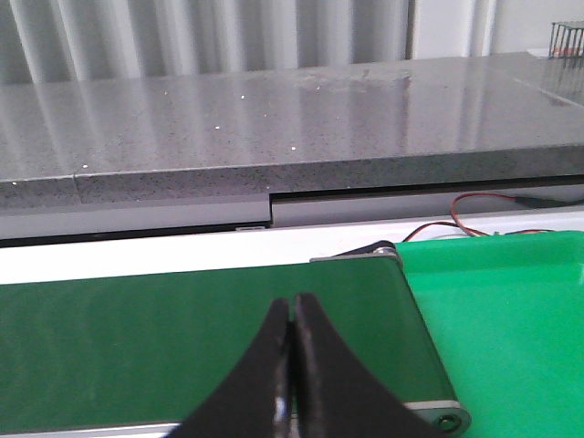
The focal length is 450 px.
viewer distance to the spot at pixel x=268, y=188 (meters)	0.54
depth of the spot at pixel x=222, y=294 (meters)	0.36
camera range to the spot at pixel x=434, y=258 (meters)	0.47
